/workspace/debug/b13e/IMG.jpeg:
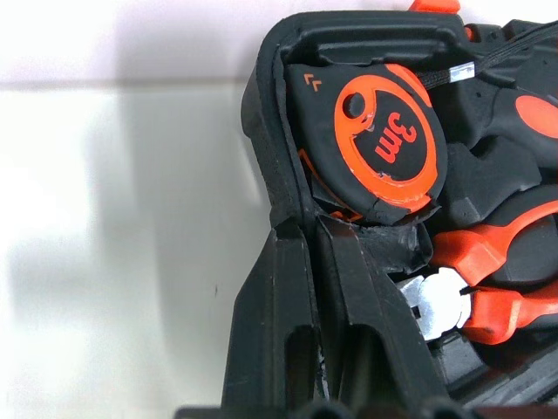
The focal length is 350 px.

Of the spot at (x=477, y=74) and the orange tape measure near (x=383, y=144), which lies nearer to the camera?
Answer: orange tape measure near (x=383, y=144)
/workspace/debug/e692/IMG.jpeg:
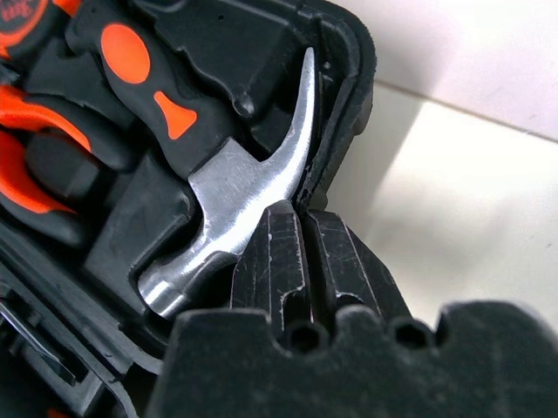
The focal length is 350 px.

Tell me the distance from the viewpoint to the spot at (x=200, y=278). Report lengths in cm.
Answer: 11.8
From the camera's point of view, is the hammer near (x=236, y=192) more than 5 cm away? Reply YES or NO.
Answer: YES
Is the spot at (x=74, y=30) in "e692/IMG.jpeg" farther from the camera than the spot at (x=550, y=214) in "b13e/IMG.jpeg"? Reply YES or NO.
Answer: YES
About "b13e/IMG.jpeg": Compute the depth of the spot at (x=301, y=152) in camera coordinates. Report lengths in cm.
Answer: 9.7
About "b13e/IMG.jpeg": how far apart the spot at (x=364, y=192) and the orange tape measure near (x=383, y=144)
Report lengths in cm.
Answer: 1.8
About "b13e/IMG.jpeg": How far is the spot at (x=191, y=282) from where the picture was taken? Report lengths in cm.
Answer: 11.1
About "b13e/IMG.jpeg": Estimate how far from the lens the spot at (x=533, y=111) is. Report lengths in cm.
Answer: 13.4
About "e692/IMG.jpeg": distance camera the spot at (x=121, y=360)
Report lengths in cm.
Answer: 12.5
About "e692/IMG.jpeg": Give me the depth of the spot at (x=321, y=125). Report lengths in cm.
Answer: 11.9
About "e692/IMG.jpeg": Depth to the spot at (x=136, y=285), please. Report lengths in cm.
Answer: 12.7
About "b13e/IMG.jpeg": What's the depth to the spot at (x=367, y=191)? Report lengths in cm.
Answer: 9.7
